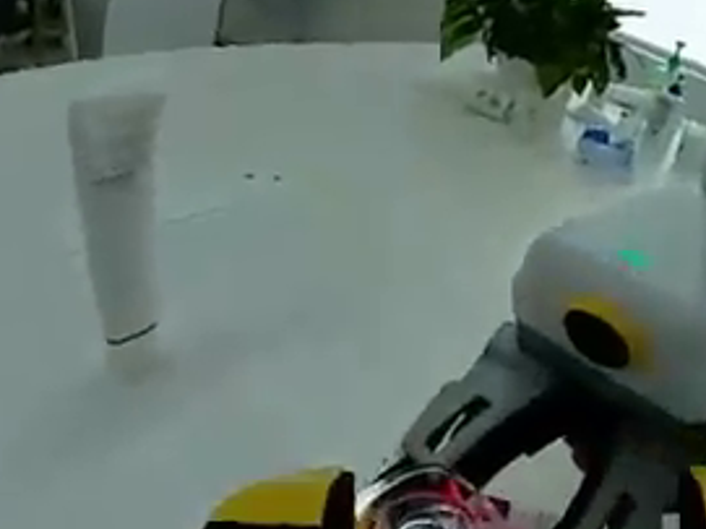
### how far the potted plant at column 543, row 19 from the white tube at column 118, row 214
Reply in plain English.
~85.5 centimeters

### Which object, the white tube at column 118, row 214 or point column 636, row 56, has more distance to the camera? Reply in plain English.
It's point column 636, row 56.

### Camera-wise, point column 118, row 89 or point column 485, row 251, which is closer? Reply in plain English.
Looks like point column 485, row 251.

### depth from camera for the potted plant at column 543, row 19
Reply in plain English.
I'd say 88.2 centimeters.

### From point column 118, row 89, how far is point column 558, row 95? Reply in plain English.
About 81.9 centimeters.

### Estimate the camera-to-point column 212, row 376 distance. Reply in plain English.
The depth is 37.1 centimeters.

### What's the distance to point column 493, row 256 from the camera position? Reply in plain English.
Estimated at 56.8 centimeters.

